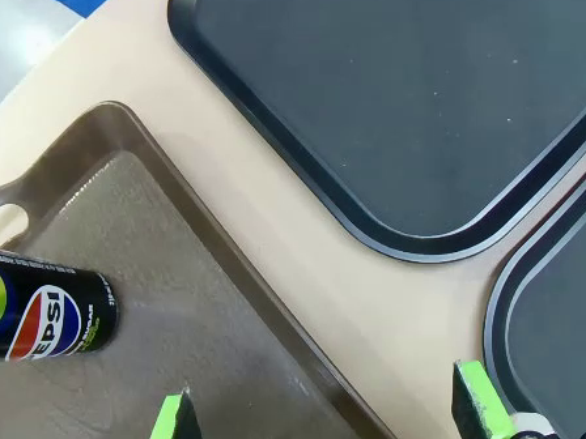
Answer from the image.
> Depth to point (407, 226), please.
24.0 cm
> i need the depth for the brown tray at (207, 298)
25.1 cm
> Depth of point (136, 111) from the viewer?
28.2 cm
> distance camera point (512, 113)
24.1 cm
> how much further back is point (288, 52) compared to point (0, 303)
10.8 cm
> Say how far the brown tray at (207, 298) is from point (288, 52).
15.0 cm
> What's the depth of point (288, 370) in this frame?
23.7 cm
